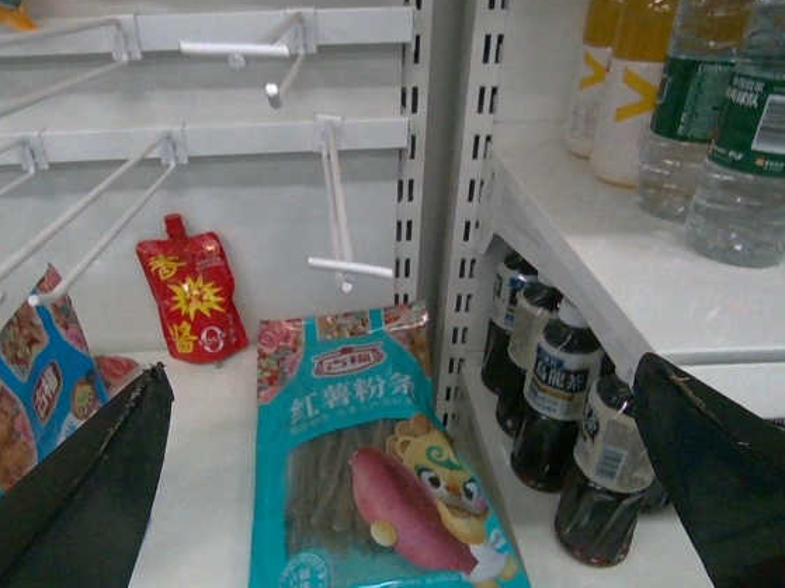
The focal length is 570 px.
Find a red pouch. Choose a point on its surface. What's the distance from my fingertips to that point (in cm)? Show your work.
Where the fingertips would meet: at (397, 396), depth ≈ 10.0 cm
Red pouch: at (191, 292), depth ≈ 61.9 cm
Ahead = object depth - fingertip depth = 61.9 - 10.0 = 51.9 cm
Right of the fingertips ≈ -18.1 cm
Down from the fingertips ≈ 0.3 cm
Straight-line distance = √(ahead² + right² + down²) = √(51.9² + (-18.1)² + 0.3²) = 55.0 cm
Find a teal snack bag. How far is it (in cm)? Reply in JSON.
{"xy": [364, 462], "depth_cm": 46.4}
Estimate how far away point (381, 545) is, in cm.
40.7
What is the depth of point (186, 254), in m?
0.603
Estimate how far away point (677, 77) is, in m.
0.381
